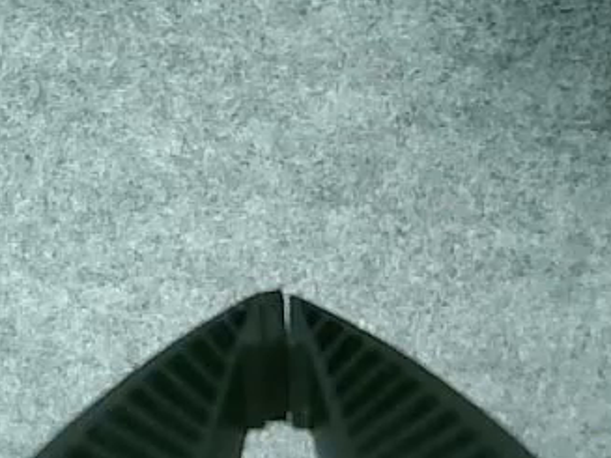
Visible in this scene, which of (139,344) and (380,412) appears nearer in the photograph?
(380,412)

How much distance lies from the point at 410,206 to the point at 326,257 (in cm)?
2.6

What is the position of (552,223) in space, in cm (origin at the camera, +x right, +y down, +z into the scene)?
(6.1, -0.1, 20.8)

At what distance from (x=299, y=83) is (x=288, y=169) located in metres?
0.022

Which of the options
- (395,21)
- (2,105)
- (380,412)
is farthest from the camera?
(2,105)

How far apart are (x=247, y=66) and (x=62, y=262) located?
75 mm

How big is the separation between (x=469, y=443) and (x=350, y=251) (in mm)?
124

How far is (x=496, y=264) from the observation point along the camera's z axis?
8.39 inches

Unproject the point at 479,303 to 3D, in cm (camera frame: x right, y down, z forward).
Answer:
(4.5, 1.9, 21.6)

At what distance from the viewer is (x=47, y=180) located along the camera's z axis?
23.0 cm

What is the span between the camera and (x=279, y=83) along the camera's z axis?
0.212m

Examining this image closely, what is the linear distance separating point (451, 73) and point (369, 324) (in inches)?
2.70

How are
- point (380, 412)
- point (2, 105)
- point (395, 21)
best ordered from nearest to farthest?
point (380, 412) → point (395, 21) → point (2, 105)

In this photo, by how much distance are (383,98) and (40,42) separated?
91 mm

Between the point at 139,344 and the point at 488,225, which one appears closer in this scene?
the point at 488,225

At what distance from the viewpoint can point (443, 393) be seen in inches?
4.17

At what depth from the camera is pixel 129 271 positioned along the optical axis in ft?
0.760

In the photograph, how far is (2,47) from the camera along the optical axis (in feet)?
0.731

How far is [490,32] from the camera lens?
20.0 cm

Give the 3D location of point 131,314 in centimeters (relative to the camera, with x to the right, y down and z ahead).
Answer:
(-4.7, 2.3, 23.5)

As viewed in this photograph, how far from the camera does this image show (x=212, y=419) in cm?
10.4

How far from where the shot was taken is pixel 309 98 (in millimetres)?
212
